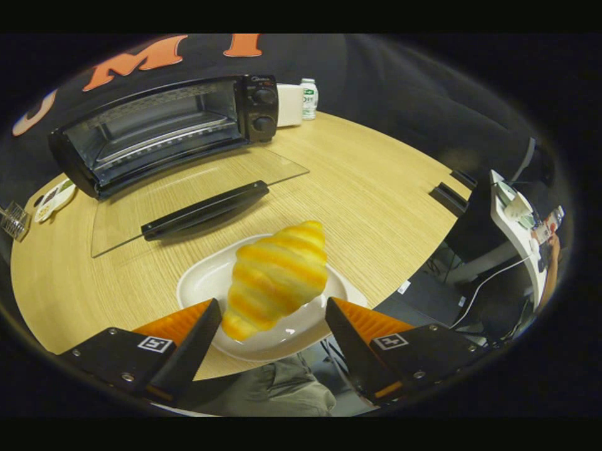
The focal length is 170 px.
What's the range from the camera to pixel [155, 342]?
Answer: 0.037 m.
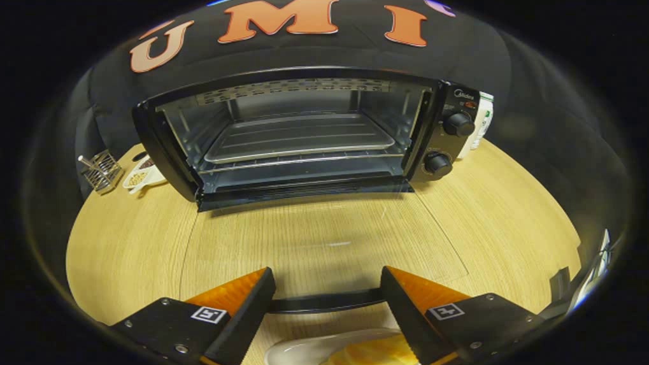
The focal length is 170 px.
What's the range from the camera to pixel [405, 148]?
Answer: 0.210 m.
